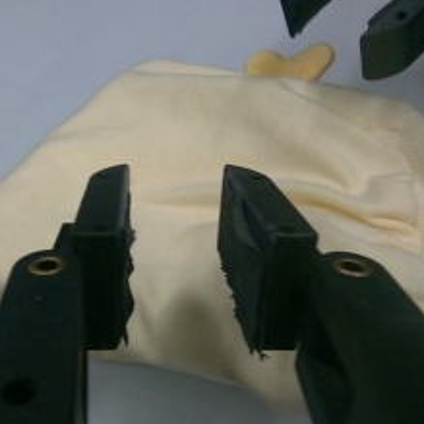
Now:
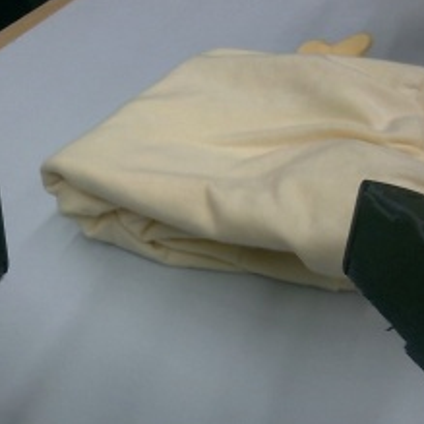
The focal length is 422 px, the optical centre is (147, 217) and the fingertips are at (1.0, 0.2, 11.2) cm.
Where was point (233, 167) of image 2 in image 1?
[176, 241]
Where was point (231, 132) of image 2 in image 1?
[171, 185]
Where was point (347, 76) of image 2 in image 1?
[311, 113]
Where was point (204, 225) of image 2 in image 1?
[137, 346]
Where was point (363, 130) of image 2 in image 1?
[337, 195]
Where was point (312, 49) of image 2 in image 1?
[264, 65]
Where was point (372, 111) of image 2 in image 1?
[346, 165]
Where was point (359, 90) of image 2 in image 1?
[327, 133]
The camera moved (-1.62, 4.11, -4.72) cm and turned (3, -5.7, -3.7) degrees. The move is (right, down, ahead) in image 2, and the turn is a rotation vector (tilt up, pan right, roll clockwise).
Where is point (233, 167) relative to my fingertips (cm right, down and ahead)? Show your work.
Same point in image 1: (176, 241)
Lens distortion: small
Corrected for the turn = (176, 241) rotated by (-3, 5.7, 3.7) degrees = (216, 267)
Parallax in y = 267 - 167 = 100 px
Pixels from centre = 267 - 217 = 50 px
Depth = (focal length * move down - pixels from centre * move ahead) / parallax = (422 * 4.11 - 50 * (-4.72)) / 100 = (1734.42 - (-236)) / 100 = 1970.42 / 100 = 19.7 cm
Right of the camera = (x - centre x) * depth / focal length = (233 - 147) * 19.7 / 422 = 4.0 cm
Down from the camera = (y - centre y) * depth / focal length = (167 - 217) * 19.7 / 422 = -2.3 cm
From the fingertips = (right, down, depth) - fingertips = (4.0, -2.3, 19.7) - (1.0, 0.2, 11.2) = (3.0, -2.5, 8.5) cm
Between the fingers? no
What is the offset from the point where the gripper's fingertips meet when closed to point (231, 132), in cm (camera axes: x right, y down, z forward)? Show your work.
Same point in image 1: (171, 185)
Lens distortion: small
Corrected for the turn = (171, 185) rotated by (-3, 5.7, 3.7) degrees = (215, 210)
Parallax in y = 210 - 132 = 78 px
Pixels from centre = 210 - 217 = -7 px
Depth = (focal length * move down - pixels from centre * move ahead) / parallax = (422 * 4.11 - (-7) * (-4.72)) / 78 = (1734.42 - 33.04) / 78 = 1701.38 / 78 = 21.8 cm
Right of the camera = (x - centre x) * depth / focal length = (231 - 147) * 21.8 / 422 = 4.3 cm
Down from the camera = (y - centre y) * depth / focal length = (132 - 217) * 21.8 / 422 = -4.4 cm
From the fingertips = (right, down, depth) - fingertips = (4.3, -4.4, 21.8) - (1.0, 0.2, 11.2) = (3.3, -4.6, 10.6) cm
Between the fingers? no
